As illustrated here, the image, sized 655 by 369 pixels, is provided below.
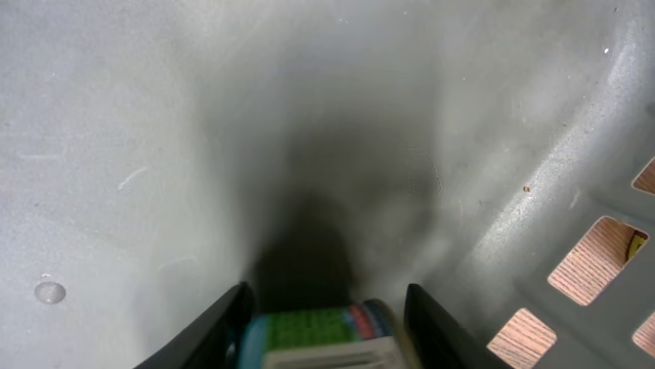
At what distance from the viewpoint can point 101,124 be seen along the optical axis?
0.075 m

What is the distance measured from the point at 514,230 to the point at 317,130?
7.5 centimetres

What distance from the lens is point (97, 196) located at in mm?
79

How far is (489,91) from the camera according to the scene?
0.095 meters

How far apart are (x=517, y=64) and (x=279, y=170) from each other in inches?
2.90

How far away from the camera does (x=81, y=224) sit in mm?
81

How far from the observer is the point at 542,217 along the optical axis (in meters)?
0.108

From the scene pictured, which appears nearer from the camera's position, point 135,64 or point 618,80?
point 135,64

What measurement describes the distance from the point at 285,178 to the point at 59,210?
54 millimetres

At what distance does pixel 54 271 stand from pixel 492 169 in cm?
12.5

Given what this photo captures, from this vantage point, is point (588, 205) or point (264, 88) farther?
point (588, 205)

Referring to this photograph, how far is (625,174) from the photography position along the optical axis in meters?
0.098

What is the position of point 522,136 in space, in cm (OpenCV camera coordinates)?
(6.0, -1.5, 10.2)

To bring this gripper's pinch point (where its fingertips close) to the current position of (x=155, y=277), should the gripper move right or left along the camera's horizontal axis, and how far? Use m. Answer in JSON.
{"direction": "left", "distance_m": 0.046}

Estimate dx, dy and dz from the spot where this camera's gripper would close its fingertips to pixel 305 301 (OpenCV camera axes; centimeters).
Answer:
(-0.6, 0.3, 0.9)

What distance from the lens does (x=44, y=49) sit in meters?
0.068

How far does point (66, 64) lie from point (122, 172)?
0.025 metres

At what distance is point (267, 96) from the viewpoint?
8.2 cm

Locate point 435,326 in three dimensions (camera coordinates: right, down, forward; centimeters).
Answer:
(2.2, 2.9, 6.9)

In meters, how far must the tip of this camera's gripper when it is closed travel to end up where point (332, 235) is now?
0.019

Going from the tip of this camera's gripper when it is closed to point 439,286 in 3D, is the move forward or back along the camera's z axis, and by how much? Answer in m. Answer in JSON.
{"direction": "forward", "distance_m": 0.020}

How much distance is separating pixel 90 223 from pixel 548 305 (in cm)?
12.8

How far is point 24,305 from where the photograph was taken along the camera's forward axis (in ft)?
0.274

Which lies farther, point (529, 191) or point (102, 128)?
point (529, 191)

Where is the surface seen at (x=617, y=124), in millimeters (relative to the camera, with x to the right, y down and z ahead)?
(90, -19, 102)
